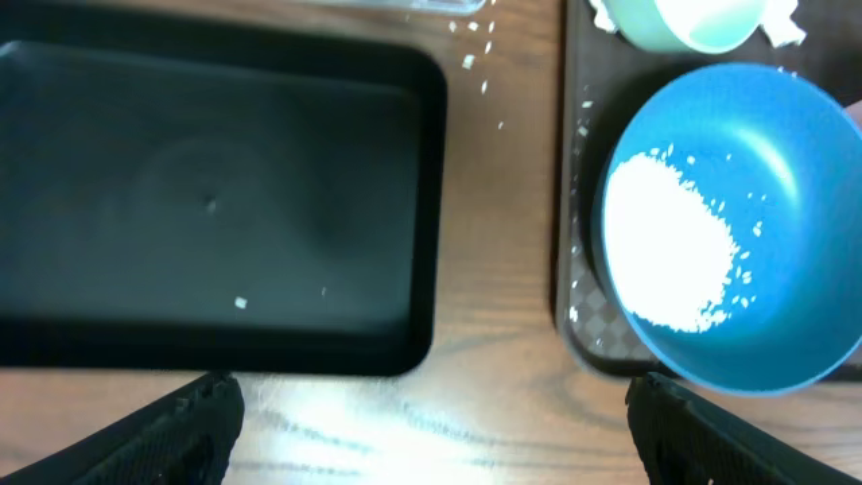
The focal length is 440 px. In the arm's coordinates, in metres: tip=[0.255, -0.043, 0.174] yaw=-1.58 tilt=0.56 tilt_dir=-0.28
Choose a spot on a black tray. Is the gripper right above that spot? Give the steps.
Black tray: pixel (222, 147)
Going straight down, the gripper lands at: (384, 321)
Offset right in the image ≈ -0.098 m
Offset up in the image ≈ 0.102 m
Image right, in the arm's axes = (cos(yaw), sin(yaw)) = (cos(-1.58), sin(-1.58)) = (-0.009, -1.000)
Image up, in the arm's axes = (-sin(yaw), cos(yaw)) = (1.000, -0.009)
Move = offset right · image right + offset up · image up = -0.098 · (-0.009, -1.000) + 0.102 · (1.000, -0.009) = (0.103, 0.097) m
Target = tip + move = (0.255, -0.043) + (0.103, 0.097) = (0.358, 0.054) m
Distance to move = √(0.103² + 0.097²) = 0.141 m
Lined up (within 0.02 m)? 0.141 ≥ 0.02, so no
